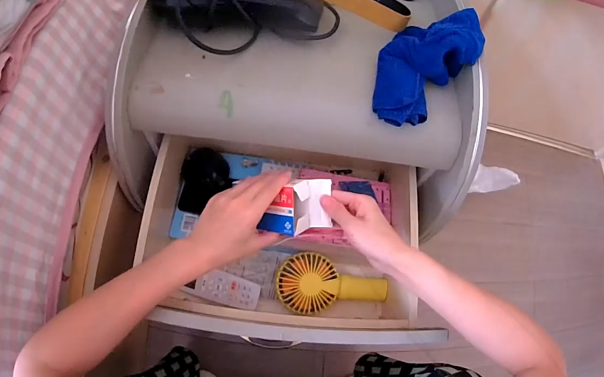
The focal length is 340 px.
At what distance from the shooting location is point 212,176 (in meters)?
0.584

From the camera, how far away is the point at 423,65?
408mm

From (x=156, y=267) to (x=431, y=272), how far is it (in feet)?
1.000

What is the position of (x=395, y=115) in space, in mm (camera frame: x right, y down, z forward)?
(112, -86, 385)

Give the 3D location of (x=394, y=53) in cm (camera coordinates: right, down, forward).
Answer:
(12.4, -18.1, 41.4)

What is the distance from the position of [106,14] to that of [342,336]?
0.563 meters

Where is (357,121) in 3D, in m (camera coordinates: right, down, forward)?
(0.070, -0.085, 0.418)

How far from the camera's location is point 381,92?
1.317 ft

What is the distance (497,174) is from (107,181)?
0.862m

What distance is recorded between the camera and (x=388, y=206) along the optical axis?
22.79 inches

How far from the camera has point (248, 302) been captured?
0.512m

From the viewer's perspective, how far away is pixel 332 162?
2.036 ft

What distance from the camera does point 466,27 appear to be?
387 millimetres

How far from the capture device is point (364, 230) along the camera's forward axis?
1.218 feet

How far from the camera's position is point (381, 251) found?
14.36 inches

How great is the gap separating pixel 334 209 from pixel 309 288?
169 mm
